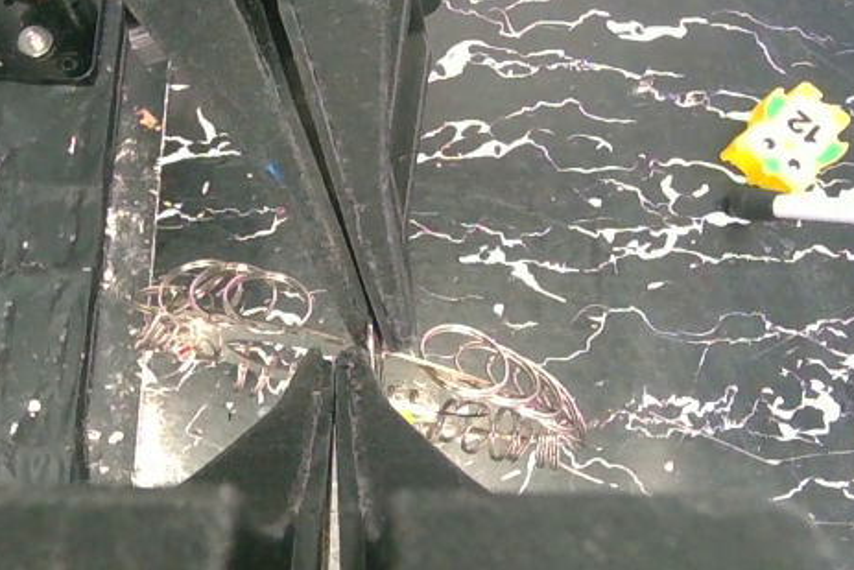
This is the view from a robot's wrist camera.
Question: Tell me if the yellow numbered cube at pixel (788, 142) would slide into a 5 inches opening without touching the sides.
Answer: yes

Question: i need the depth for the yellow numbered cube at pixel (788, 142)
Measure in inches.
Answer: 16.9

